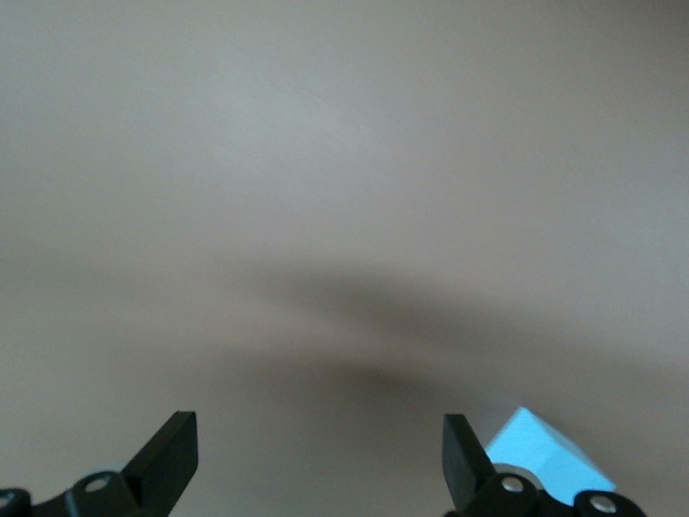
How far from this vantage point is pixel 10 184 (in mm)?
341

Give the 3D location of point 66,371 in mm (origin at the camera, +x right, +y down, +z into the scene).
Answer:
(-249, 95, 365)

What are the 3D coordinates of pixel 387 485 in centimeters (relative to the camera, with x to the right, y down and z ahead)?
(3.7, 20.7, 38.7)

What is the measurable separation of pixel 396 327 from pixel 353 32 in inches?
9.60

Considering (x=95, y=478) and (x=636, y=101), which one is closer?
(x=95, y=478)

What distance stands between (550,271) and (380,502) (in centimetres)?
26.3

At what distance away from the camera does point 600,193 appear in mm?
349

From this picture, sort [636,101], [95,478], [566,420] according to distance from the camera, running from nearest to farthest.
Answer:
[95,478] → [636,101] → [566,420]

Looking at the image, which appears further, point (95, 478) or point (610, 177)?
point (610, 177)

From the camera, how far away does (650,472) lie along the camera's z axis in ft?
1.276

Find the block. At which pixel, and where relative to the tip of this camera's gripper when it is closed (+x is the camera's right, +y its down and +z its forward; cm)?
(550, 451), offset (18.1, 9.6, 18.3)

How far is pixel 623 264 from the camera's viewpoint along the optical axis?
0.358 metres

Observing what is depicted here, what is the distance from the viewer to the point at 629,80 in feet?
1.099

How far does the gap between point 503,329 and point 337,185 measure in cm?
19.0

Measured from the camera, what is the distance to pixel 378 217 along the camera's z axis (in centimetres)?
34.9

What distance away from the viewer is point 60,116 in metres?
0.333

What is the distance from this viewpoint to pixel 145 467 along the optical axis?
0.374 ft

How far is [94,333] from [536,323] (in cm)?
38.7
